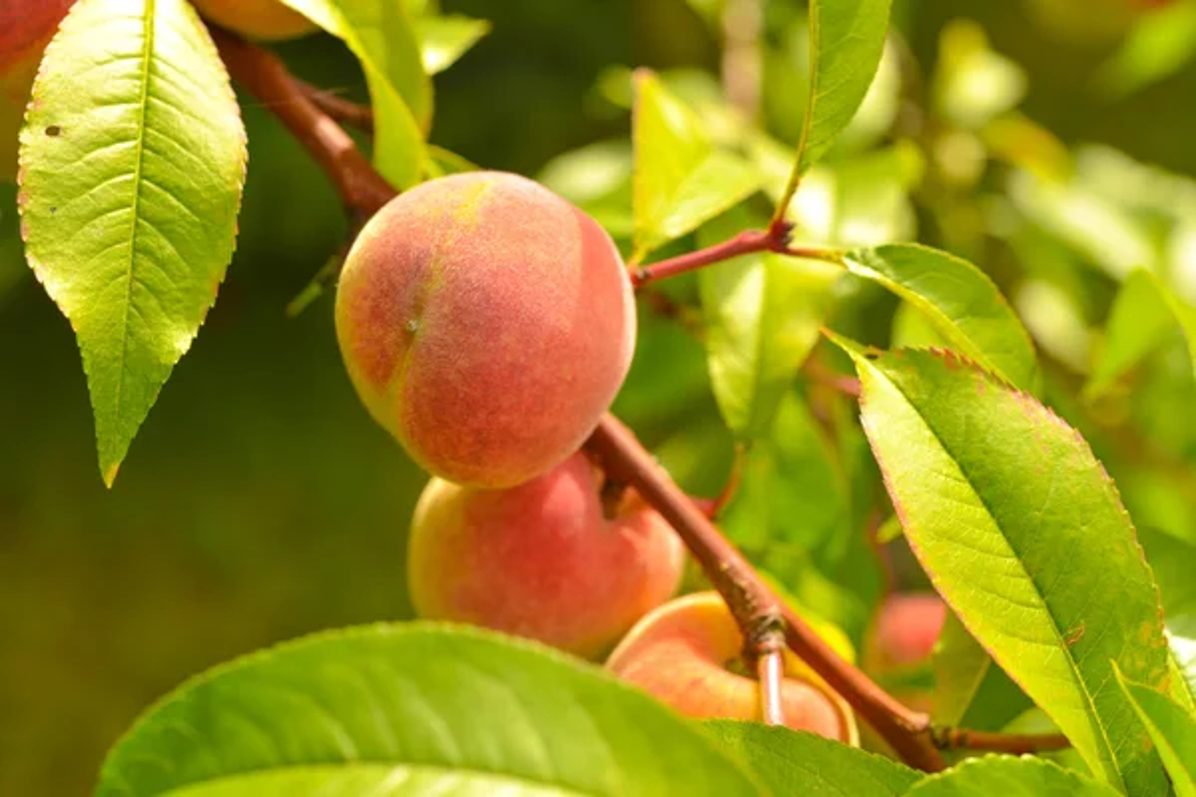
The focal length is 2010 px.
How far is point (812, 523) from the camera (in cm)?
53.1
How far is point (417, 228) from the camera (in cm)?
40.0
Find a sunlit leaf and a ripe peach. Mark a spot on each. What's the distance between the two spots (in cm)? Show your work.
Sunlit leaf: pixel (758, 325), depth: about 49.6 cm
Ripe peach: pixel (485, 327), depth: about 39.3 cm
Offset in the image plane: about 6.2 cm
Depth offset = 49.6 - 39.3 = 10.3 cm
Total distance = sqrt(offset in the image plane^2 + depth offset^2) = sqrt(6.2^2 + 10.3^2) = 12.0 cm
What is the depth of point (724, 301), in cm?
50.4
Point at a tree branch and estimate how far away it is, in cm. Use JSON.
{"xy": [624, 447], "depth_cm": 44.6}
